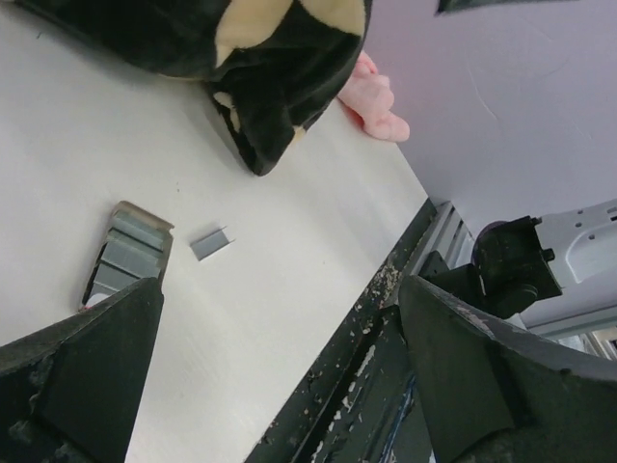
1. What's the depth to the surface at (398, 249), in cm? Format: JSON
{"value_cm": 54.9}
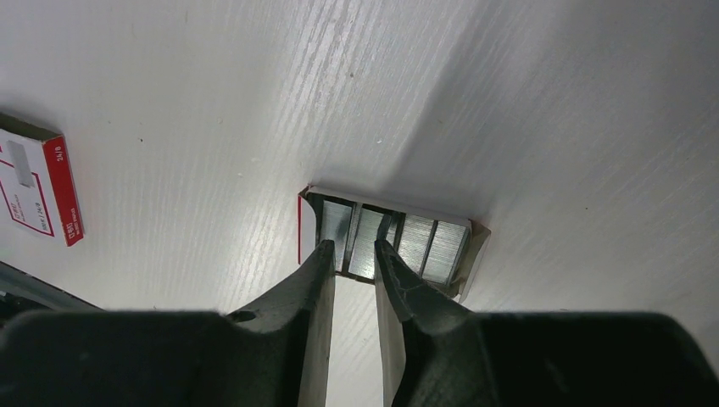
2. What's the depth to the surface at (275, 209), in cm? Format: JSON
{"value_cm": 16.7}
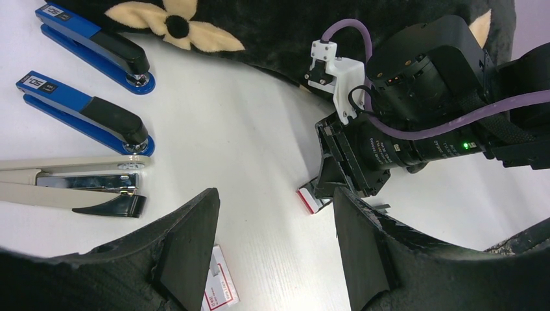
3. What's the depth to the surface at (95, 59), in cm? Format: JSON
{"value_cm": 35.8}
